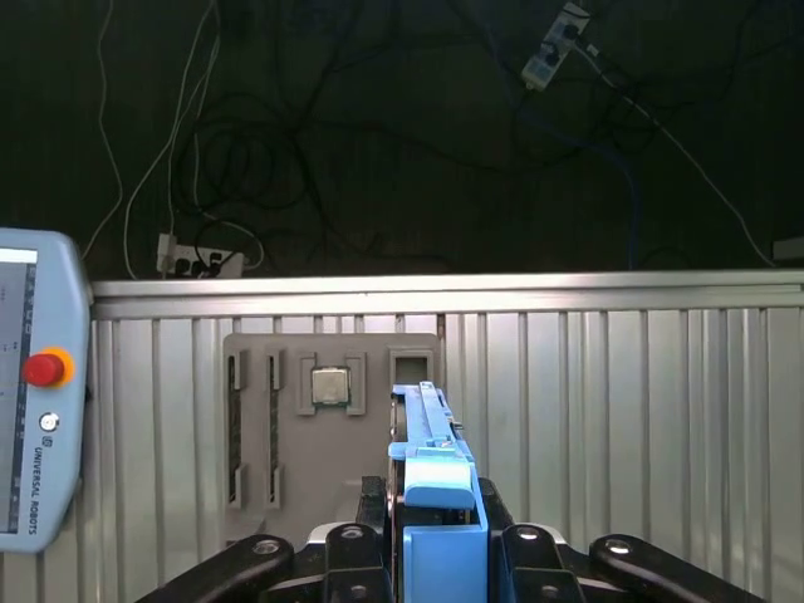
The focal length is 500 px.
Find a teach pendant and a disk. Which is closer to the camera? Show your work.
Teach pendant: pixel (38, 391), depth ~ 44.5 cm
Disk: pixel (426, 434), depth ~ 16.9 cm
Compare the depths: 16.9 < 44.5
Closer to the camera: disk
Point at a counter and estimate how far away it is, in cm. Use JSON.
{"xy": [628, 429], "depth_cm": 48.3}
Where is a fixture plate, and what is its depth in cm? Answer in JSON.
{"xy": [253, 429], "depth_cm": 47.0}
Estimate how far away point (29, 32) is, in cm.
131.3
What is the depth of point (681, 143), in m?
1.31
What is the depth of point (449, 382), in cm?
48.1
